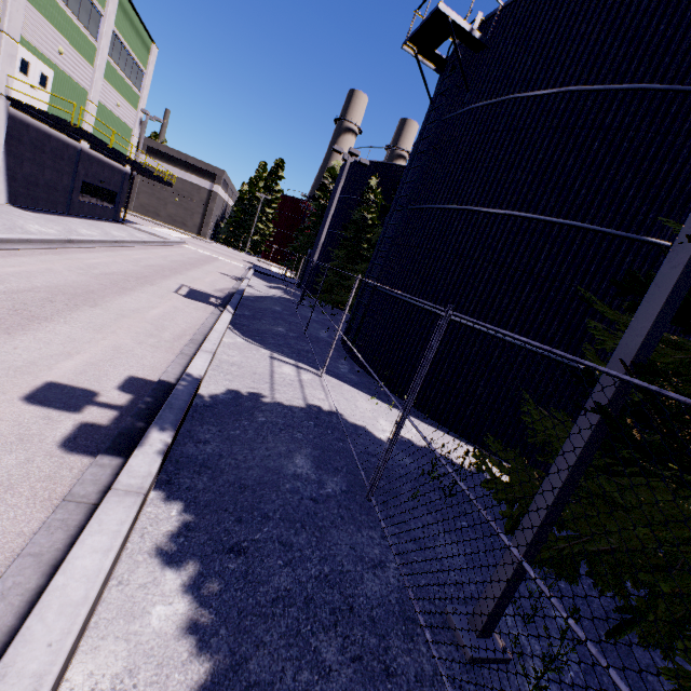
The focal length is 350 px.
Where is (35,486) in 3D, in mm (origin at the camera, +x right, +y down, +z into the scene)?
(-3252, 1476, 3619)

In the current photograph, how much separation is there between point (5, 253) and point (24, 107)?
12.8 m

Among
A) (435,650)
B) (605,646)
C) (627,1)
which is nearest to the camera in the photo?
(435,650)

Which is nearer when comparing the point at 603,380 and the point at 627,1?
the point at 603,380

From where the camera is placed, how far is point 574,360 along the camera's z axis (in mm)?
2756

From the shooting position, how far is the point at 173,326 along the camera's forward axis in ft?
33.0

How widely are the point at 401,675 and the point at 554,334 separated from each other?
25.7ft

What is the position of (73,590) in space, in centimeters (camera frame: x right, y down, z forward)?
(-204, 184, 260)

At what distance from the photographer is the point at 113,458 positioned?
4.29 metres

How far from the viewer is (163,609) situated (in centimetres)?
314

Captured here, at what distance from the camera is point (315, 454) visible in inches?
237

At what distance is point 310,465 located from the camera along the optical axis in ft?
18.5

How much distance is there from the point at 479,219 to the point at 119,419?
9762 millimetres

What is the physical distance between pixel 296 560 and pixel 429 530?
217cm

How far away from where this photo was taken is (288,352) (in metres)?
11.7

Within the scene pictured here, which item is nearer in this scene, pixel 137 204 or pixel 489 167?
pixel 489 167

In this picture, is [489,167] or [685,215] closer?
[685,215]

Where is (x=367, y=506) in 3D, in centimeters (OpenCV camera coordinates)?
(33, 239, 512)

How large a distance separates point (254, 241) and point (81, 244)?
4690cm

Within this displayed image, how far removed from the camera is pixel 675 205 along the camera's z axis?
7.42 m

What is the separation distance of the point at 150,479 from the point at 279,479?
1748 mm

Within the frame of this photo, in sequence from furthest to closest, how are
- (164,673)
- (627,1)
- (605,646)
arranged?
(627,1)
(605,646)
(164,673)

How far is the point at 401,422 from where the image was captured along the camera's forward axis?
5016mm
